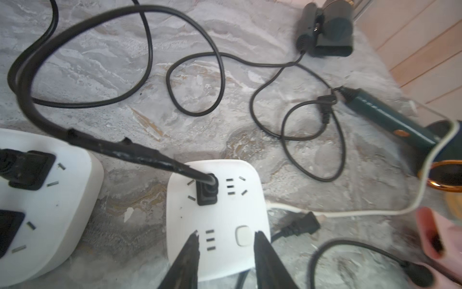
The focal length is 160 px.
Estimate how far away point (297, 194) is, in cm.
21.5
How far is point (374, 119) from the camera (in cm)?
29.7
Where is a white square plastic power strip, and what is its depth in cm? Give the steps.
Location: (227, 222)
Endpoints: (166, 224), (266, 213)
Apparent span = √((266 − 166)² + (224 − 213)²) = 101 px
Actual span ≈ 9.5 cm
Distance = focal length × actual span ÷ apparent span = 160 × 9.5 ÷ 101 = 15.0 cm
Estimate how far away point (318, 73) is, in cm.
32.4
